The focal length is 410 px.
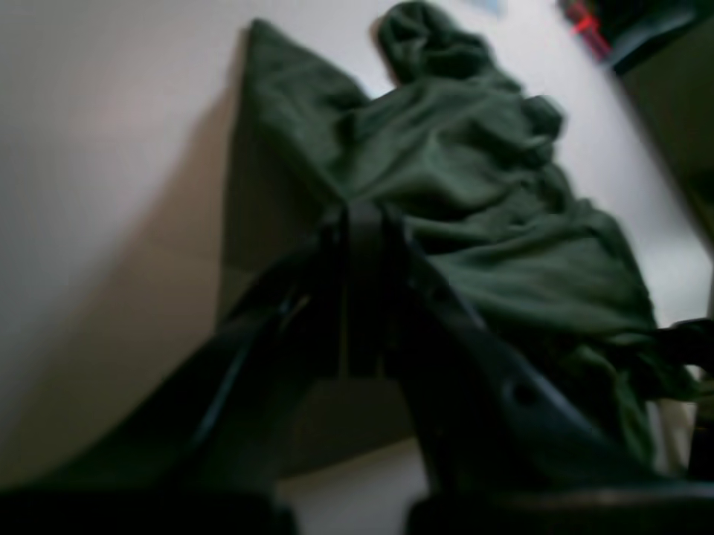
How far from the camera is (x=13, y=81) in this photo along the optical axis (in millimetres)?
151

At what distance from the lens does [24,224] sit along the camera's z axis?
13.5 cm

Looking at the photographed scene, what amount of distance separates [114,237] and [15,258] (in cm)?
3.0

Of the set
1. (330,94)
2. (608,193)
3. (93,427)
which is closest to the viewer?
(93,427)

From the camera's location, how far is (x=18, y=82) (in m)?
0.152

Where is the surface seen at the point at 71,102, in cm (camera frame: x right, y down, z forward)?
(-11.3, -6.6, 16.1)

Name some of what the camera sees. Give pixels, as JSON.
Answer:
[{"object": "cloth", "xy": [473, 172]}]

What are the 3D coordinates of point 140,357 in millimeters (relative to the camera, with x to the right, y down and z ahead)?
(-75, 31, 141)

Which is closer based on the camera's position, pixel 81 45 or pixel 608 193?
pixel 81 45

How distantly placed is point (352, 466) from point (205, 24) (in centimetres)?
23.6

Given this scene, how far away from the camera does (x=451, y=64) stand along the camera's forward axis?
34.6cm

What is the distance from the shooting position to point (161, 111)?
18.4 centimetres

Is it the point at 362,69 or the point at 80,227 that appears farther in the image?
the point at 362,69

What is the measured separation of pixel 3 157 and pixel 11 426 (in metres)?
0.090

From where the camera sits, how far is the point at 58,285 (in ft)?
0.441

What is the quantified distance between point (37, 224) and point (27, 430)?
67mm

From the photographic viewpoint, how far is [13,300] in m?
0.126

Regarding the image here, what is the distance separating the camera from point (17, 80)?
0.152 m
